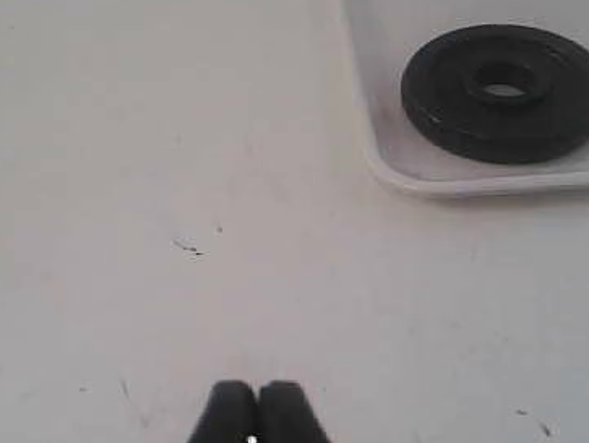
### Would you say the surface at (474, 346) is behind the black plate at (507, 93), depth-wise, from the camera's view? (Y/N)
N

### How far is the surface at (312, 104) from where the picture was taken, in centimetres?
39.2 centimetres

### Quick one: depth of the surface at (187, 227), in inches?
13.0 inches

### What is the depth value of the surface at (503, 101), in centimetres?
36.0 centimetres

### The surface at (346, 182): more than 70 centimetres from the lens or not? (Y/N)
N

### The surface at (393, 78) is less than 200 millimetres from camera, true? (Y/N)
N

